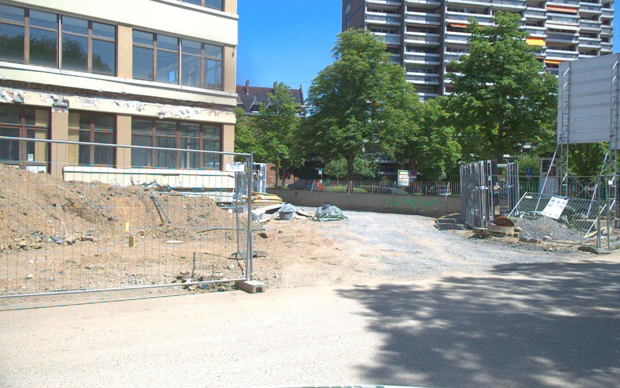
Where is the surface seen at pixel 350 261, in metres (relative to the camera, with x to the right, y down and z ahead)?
(0.78, 1.46, 11.39)

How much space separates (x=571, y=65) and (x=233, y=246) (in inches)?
712

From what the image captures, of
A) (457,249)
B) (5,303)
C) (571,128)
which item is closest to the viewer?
(5,303)

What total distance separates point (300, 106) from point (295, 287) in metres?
41.9

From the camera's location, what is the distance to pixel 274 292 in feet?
25.4

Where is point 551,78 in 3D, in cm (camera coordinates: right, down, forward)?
(1262, -572, 2782)

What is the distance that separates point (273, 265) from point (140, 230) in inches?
240

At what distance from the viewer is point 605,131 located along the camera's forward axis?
22092mm

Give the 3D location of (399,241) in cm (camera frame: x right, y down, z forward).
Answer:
(255, 145, 1580)

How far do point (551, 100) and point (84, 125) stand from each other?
1030 inches

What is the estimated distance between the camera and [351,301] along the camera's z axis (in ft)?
23.9

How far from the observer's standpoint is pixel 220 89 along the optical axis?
29.2 m

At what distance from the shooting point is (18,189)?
1364 centimetres

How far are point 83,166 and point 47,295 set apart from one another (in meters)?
26.1

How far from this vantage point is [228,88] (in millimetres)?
29323

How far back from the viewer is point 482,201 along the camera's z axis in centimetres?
1888

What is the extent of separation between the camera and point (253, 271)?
383 inches

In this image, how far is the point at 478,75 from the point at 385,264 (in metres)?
22.2

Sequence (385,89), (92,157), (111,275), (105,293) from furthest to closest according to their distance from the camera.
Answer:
(385,89)
(92,157)
(111,275)
(105,293)

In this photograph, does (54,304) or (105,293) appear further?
(105,293)

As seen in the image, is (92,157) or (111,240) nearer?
(111,240)

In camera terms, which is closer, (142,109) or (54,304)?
(54,304)

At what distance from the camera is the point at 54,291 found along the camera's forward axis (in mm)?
7253
